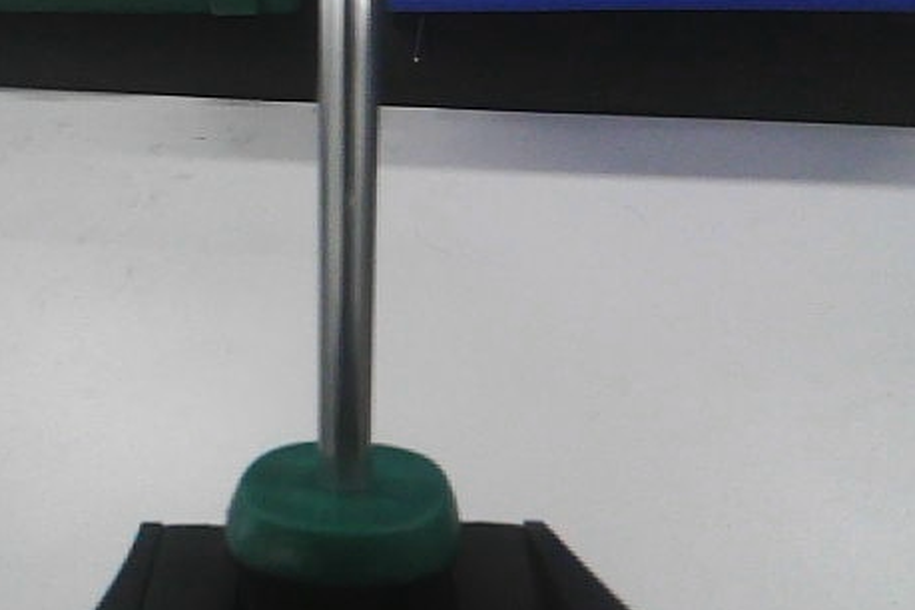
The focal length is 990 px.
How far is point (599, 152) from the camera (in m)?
0.681
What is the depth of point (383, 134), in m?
0.681
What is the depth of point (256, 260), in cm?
66.3
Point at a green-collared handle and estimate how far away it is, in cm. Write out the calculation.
Position in the image: (341, 511)
Endpoints: (230, 508), (459, 520)
Apparent size = √((459 - 230)² + (520 - 508)²) = 229 px
Physical size ≈ 2.2 cm
Depth = focal length × physical size / apparent size = 990 × 2.2 / 229 = 9.5 cm
